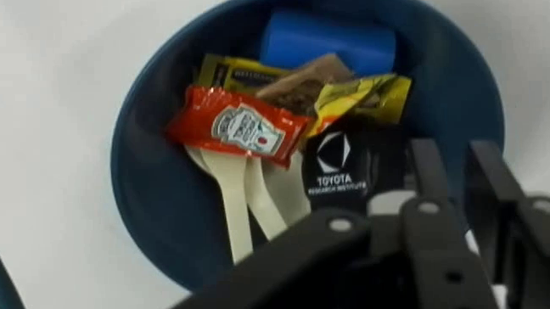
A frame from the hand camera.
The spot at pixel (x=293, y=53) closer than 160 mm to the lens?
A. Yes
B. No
B
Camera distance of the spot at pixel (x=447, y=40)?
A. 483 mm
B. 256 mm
B
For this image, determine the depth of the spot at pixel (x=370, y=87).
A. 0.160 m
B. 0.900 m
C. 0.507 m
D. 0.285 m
D
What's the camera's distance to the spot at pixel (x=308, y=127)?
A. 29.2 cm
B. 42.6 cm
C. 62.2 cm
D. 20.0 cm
A
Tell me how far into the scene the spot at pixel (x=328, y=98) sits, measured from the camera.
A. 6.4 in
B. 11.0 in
B
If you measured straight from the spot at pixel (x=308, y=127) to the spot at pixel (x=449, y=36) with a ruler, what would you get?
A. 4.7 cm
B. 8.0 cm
B
